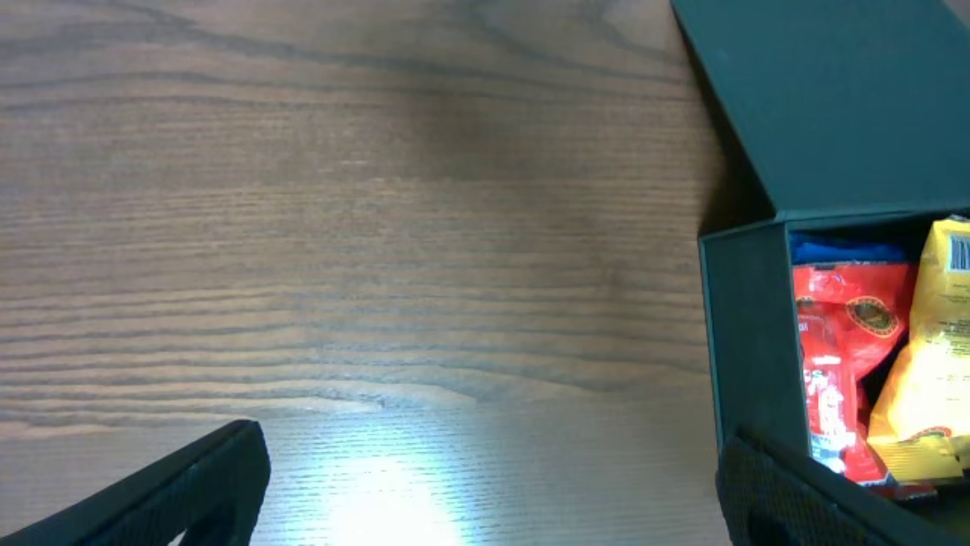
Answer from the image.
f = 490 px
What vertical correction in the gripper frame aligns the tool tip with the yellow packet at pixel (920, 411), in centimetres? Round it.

13 centimetres down

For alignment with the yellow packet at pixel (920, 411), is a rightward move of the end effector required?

Yes

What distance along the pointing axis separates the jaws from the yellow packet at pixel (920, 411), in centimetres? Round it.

Approx. 15 centimetres

